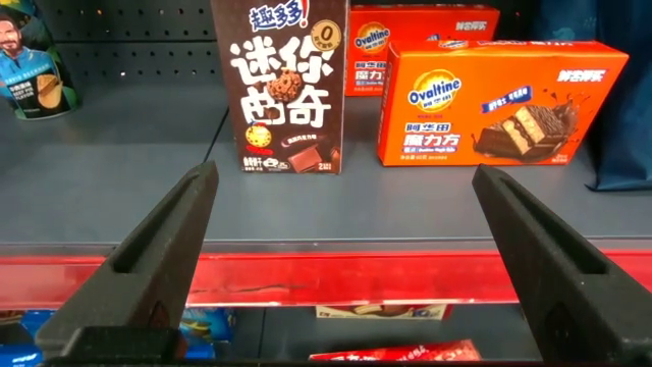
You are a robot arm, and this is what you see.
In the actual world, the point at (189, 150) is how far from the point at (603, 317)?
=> Around 33.7 cm.
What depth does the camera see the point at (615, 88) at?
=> 28.7 cm, roughly.
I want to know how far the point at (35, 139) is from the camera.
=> It's 35.5 cm away.
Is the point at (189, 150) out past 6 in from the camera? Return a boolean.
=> true
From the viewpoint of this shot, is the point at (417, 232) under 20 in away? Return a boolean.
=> true
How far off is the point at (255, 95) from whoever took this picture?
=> The camera is 24.9 cm from the point at (255, 95).
